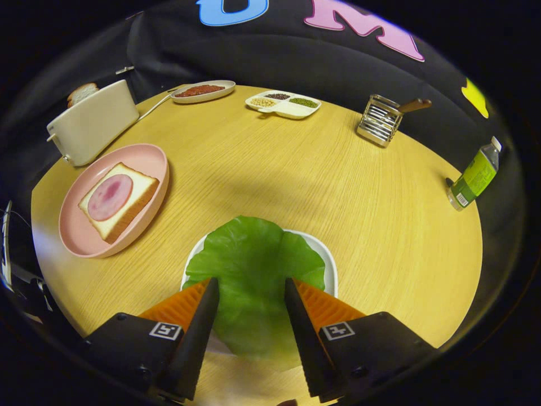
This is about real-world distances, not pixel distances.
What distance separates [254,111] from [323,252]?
1.176 ft

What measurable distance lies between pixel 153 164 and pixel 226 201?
0.14 meters

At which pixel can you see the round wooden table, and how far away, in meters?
(285, 169), 0.251 meters

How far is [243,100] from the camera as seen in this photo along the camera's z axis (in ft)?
1.36

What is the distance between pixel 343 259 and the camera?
17.3 centimetres

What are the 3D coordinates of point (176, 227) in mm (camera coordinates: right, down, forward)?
(-109, 32, 192)

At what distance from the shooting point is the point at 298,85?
47.1 centimetres

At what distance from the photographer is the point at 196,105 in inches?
15.76

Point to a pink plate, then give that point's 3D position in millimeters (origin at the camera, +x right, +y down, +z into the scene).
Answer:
(147, 154), at (-191, -90, 234)

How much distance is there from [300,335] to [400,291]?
14.6 cm

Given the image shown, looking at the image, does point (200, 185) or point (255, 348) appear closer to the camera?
point (255, 348)

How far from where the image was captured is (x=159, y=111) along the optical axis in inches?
15.41

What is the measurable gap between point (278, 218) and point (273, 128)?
212mm

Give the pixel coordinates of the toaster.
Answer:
(91,127)

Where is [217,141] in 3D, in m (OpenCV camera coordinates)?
(-0.089, -0.122, 0.293)

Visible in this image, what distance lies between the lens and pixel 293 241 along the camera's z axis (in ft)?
0.55

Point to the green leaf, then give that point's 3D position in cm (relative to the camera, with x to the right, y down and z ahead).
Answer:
(251, 254), at (-1.6, 5.2, 15.8)

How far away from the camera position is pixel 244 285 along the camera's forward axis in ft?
0.47

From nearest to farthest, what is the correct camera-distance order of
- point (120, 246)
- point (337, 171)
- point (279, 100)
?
1. point (120, 246)
2. point (337, 171)
3. point (279, 100)

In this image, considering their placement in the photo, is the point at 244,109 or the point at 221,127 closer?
the point at 221,127

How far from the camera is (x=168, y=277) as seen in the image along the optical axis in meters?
0.15
